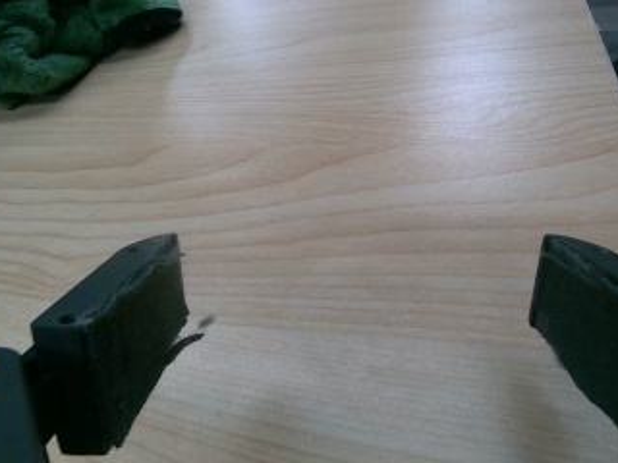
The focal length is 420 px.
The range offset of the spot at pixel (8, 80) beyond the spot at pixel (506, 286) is 0.113 m.
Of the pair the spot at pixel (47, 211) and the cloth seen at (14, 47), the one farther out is the cloth seen at (14, 47).
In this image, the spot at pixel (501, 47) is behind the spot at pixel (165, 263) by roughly 0.119 m.
